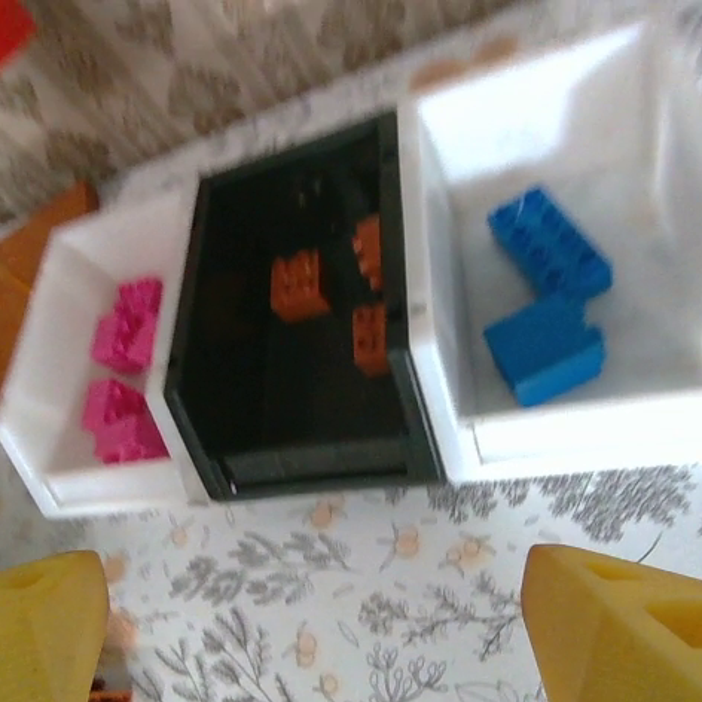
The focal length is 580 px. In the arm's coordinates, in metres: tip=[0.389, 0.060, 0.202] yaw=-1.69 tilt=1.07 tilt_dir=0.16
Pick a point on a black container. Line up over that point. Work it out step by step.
Black container: at (304, 461)
Where the gripper would land: (517, 658)
Error right in the image: about -0.073 m
Error up in the image: about 0.084 m
Image right, in the arm's axes = (cos(yaw), sin(yaw)) = (cos(-1.69), sin(-1.69)) = (-0.119, -0.993)
Image up, in the arm's axes = (-sin(yaw), cos(yaw)) = (0.993, -0.119)
Move = error right * image right + error up * image up = -0.073 * (-0.119, -0.993) + 0.084 * (0.993, -0.119) = (0.092, 0.062) m
Goal = tip + move = (0.389, 0.060) + (0.092, 0.062) = (0.481, 0.122) m
Length of the move = sqrt(0.092^2 + 0.062^2) = 0.111 m
Lined up before the move (within 0.02 m)? 0.111 >= 0.02, so no
